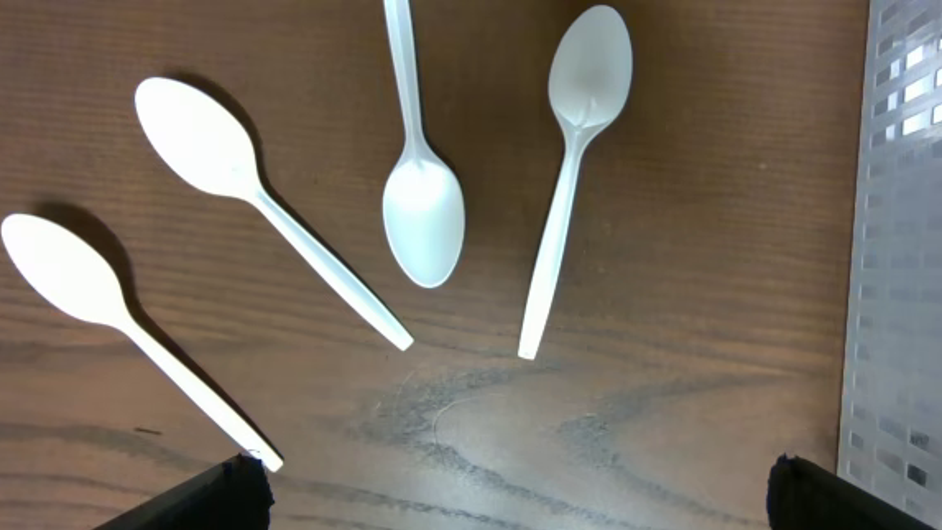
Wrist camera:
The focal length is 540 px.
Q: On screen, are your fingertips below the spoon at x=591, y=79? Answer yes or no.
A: yes
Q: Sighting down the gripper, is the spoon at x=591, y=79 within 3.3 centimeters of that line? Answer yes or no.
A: no
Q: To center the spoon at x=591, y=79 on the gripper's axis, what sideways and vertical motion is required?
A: 3.6 centimeters right, 5.4 centimeters up
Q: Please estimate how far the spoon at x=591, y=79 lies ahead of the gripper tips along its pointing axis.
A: around 19.3 centimeters
